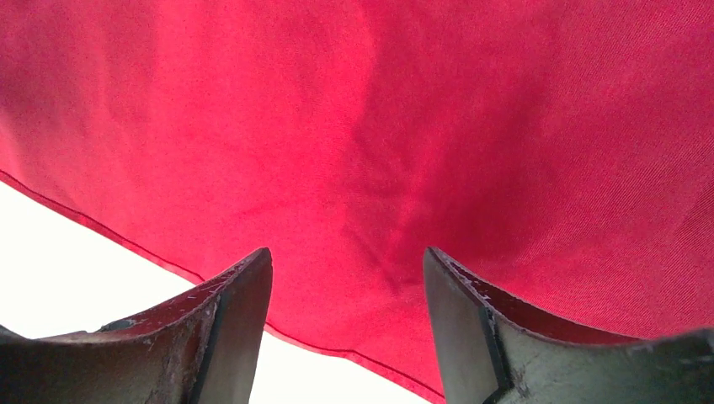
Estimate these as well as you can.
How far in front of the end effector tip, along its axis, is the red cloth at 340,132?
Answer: Roughly 4.4 cm.
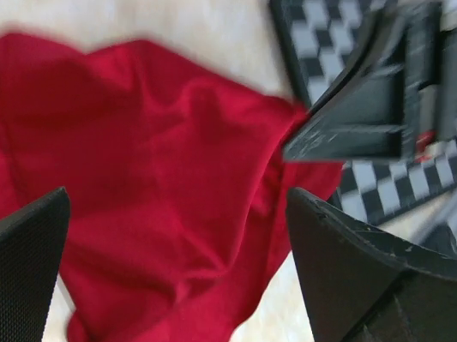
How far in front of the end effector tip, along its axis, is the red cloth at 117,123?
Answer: Roughly 13.0 cm.
